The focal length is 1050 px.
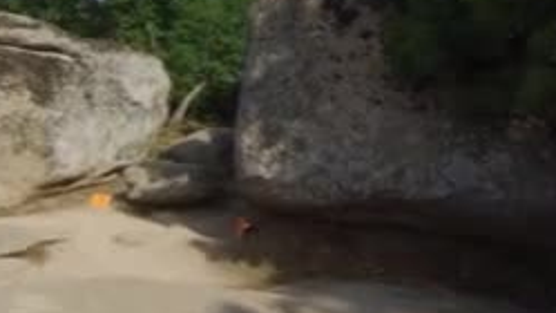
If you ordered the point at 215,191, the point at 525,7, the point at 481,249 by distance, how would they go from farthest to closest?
the point at 215,191 > the point at 481,249 > the point at 525,7

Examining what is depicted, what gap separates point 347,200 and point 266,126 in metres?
0.72

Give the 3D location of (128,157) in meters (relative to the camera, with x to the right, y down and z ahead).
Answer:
(-1.32, 0.01, 9.20)

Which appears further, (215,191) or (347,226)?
(215,191)

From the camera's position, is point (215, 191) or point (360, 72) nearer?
point (360, 72)

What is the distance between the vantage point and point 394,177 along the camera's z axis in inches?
255

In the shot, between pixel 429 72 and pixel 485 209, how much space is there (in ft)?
2.83

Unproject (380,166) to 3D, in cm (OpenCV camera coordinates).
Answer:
(62, 6, 653)

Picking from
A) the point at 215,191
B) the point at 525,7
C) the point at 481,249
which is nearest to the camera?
the point at 525,7

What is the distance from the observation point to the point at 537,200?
6.24 metres

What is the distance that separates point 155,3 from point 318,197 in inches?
276

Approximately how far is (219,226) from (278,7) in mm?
1671

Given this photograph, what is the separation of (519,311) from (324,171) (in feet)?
4.65

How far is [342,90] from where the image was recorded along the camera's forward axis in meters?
6.77

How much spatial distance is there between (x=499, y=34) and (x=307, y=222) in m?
1.93

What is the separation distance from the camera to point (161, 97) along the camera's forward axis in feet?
31.4

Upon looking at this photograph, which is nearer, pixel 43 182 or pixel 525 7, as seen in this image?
pixel 525 7

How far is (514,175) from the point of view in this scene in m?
6.27

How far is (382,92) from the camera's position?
671 centimetres

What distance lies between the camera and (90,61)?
8.93 meters

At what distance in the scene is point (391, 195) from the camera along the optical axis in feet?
21.3

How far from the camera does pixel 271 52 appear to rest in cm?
709

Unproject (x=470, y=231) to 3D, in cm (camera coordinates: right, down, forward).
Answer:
(116, 46, 660)
